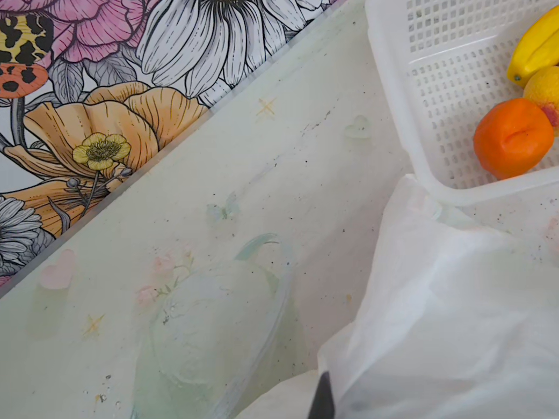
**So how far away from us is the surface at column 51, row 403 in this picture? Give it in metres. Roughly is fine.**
0.48

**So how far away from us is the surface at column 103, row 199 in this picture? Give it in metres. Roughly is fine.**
0.58

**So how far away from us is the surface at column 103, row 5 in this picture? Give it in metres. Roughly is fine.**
0.40

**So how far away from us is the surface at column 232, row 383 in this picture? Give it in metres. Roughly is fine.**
0.41

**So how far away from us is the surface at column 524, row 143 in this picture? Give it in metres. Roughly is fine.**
0.30

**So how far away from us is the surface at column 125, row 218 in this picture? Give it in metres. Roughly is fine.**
0.53

